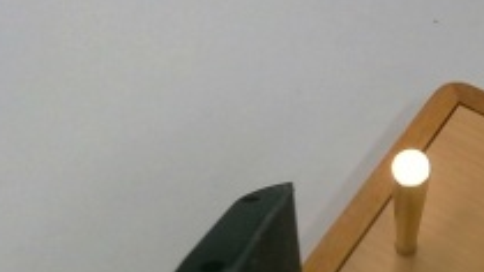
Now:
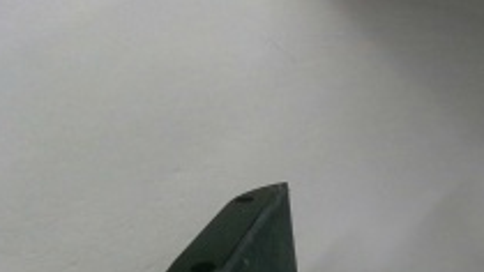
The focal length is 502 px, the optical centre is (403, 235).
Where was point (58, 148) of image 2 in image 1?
out of view
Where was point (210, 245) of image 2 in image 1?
on the gripper
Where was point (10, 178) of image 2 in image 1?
out of view
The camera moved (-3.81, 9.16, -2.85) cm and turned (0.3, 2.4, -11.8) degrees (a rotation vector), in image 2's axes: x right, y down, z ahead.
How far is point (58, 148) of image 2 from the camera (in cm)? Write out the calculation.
In image 1: out of view, so can't triangulate
Depth ≈ 12.6 cm
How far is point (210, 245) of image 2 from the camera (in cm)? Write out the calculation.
In image 1: it moves with the camera, so can't triangulate
Depth ≈ 7.7 cm
